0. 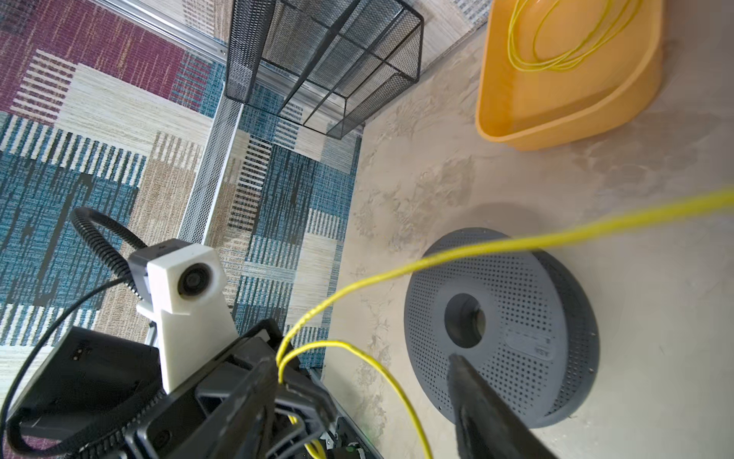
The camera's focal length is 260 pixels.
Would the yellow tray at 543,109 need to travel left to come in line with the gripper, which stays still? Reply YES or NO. YES
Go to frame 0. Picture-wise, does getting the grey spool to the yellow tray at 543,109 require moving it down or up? Up
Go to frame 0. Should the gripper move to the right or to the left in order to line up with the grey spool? Right
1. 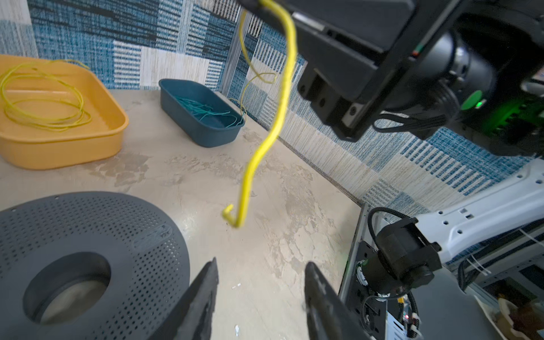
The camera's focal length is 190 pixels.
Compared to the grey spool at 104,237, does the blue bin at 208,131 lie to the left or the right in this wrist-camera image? Right
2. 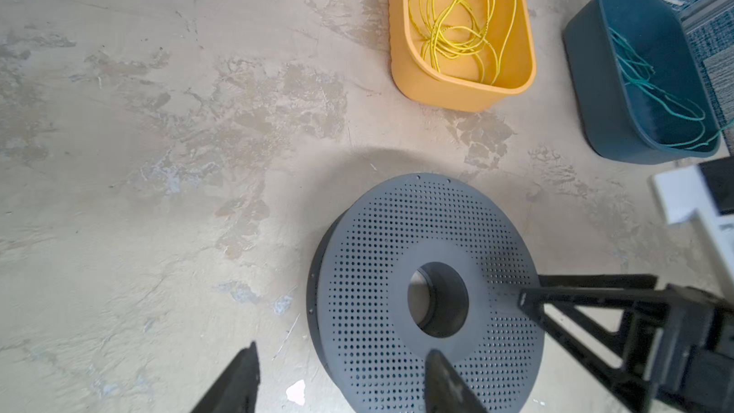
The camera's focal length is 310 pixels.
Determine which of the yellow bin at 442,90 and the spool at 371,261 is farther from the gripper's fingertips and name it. The yellow bin
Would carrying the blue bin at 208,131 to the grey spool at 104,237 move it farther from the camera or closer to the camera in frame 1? Closer
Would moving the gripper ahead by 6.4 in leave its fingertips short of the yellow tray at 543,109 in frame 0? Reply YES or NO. YES
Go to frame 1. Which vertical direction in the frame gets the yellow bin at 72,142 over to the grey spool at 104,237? Down
